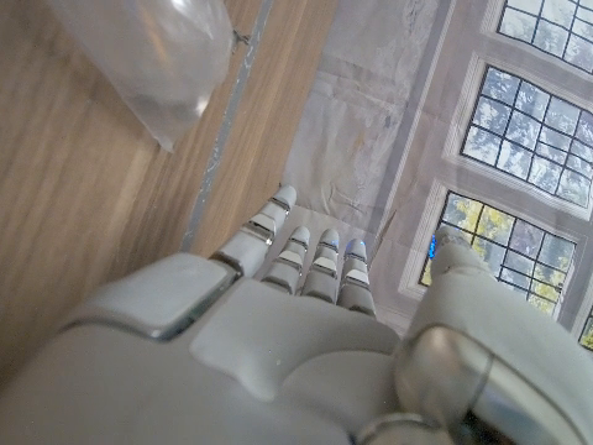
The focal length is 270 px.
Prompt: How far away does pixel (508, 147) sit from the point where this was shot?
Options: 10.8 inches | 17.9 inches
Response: 17.9 inches

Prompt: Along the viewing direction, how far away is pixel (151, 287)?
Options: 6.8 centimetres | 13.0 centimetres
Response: 6.8 centimetres

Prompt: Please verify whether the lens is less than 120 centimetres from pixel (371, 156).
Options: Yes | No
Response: Yes

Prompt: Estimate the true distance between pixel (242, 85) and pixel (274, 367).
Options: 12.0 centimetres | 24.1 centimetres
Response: 24.1 centimetres

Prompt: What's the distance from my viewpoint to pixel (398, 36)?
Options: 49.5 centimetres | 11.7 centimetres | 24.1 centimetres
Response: 49.5 centimetres

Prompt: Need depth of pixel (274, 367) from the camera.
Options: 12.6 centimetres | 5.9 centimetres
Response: 5.9 centimetres

